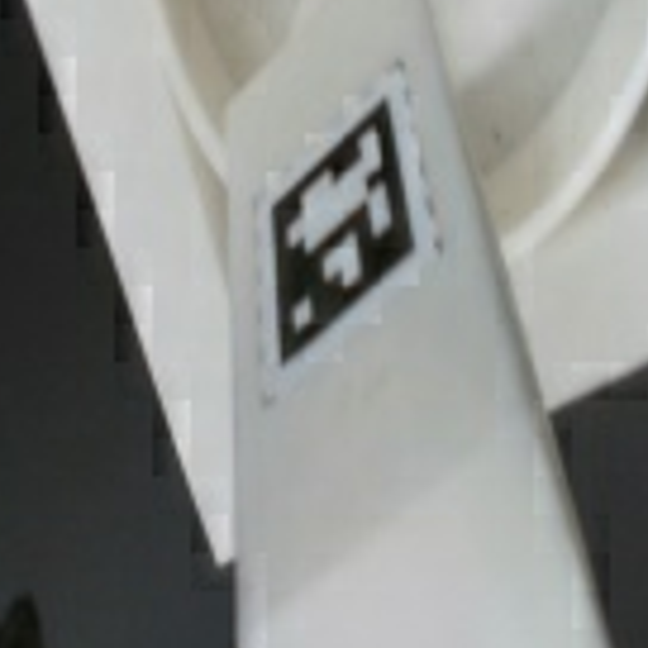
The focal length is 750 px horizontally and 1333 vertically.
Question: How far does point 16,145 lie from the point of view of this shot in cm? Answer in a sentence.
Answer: I'd estimate 17.9 cm.

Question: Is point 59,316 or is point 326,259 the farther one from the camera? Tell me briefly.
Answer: Point 59,316, I'd say.

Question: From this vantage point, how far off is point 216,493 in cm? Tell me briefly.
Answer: About 16.6 cm.

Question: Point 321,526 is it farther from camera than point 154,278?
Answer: No

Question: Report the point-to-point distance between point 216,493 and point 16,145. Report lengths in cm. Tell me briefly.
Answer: Roughly 6.9 cm.

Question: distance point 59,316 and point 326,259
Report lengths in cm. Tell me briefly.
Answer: approx 11.1 cm

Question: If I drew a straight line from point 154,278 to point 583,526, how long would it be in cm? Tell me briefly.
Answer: About 11.4 cm.

